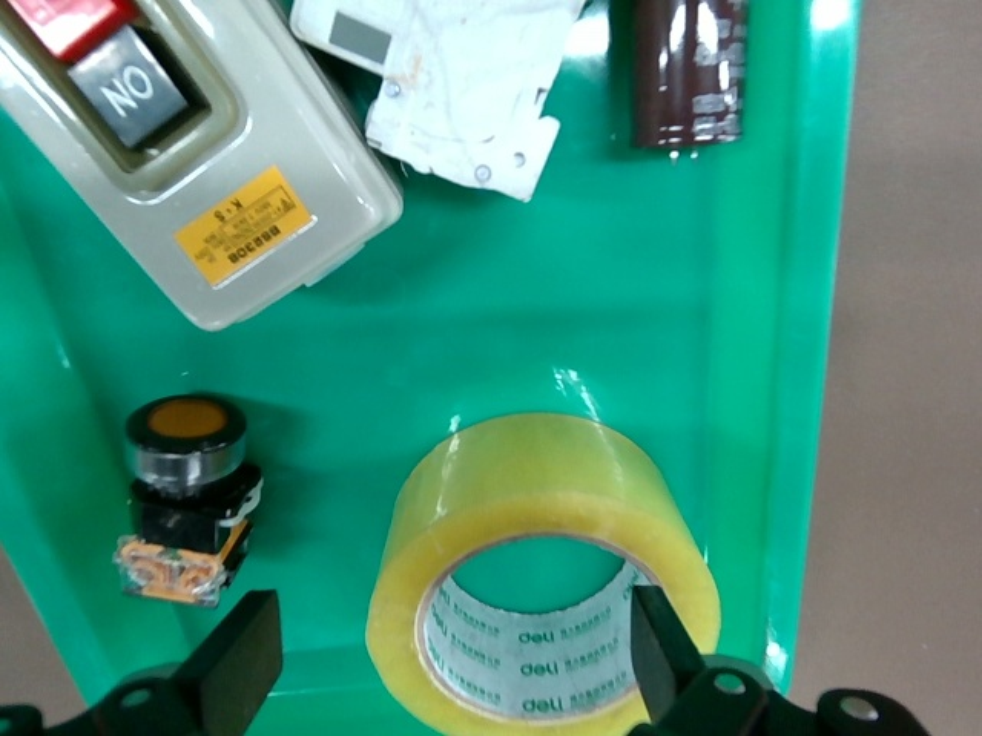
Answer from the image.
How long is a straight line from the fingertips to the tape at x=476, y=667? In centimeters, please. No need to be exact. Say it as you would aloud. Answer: Seven centimetres
